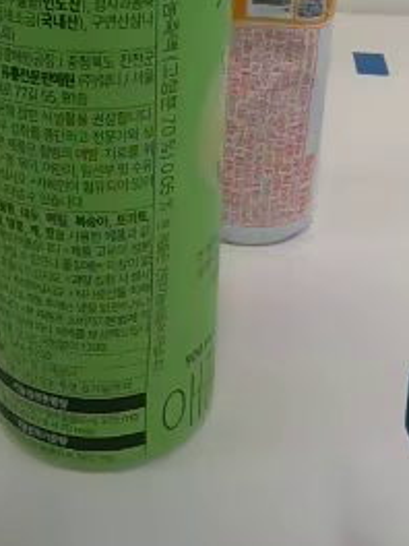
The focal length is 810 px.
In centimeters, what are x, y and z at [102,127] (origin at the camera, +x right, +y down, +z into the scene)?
(-2.1, -2.9, 16.0)

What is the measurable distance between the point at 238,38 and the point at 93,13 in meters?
0.126

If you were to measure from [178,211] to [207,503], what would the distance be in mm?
80

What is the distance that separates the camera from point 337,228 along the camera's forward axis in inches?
12.80

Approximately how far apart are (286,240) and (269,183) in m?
0.031

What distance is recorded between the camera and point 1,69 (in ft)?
0.510

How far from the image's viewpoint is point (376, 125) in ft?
1.332

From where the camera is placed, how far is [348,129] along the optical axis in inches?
15.85

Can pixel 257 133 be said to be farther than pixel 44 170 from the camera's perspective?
Yes

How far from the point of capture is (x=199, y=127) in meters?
0.173

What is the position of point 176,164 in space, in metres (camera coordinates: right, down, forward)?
(-0.006, -0.024, 0.173)

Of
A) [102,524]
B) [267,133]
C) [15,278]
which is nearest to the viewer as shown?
[15,278]

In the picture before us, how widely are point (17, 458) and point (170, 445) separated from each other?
41mm

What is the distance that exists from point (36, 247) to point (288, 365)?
108 millimetres

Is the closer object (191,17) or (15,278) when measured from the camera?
(191,17)

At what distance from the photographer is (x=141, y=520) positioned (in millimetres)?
211

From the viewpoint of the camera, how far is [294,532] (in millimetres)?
210

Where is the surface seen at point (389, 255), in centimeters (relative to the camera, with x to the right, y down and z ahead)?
(7.0, -0.8, 31.1)

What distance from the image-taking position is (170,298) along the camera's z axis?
19.3 cm

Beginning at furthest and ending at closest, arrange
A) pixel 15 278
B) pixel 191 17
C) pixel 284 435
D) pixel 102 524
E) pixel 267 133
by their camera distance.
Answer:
pixel 267 133
pixel 284 435
pixel 102 524
pixel 15 278
pixel 191 17

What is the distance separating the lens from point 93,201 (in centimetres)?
17.0
